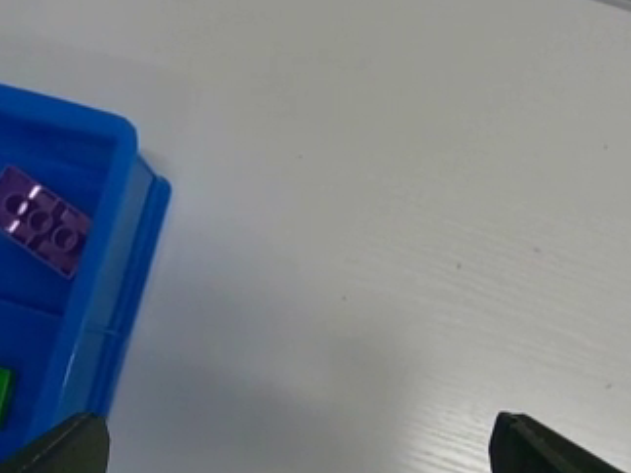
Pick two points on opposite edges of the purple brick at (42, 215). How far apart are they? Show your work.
Physical span ≈ 3.0 cm
Edge pixels: (22, 244), (56, 196)
Span in pixels = sqrt((56 - 22)^2 + (244 - 196)^2) = 59 px
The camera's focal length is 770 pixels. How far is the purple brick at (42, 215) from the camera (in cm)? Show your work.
Distance from the camera = focal length * physical span / span in pixels = 770 * 3.0 / 59 = 39.2 cm
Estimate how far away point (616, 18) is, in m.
0.411
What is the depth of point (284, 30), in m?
0.419
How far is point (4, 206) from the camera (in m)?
0.390
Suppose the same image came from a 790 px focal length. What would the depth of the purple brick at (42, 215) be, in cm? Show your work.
Distance from the camera = focal length * physical span / span in pixels = 790 * 3.0 / 59 = 40.2 cm
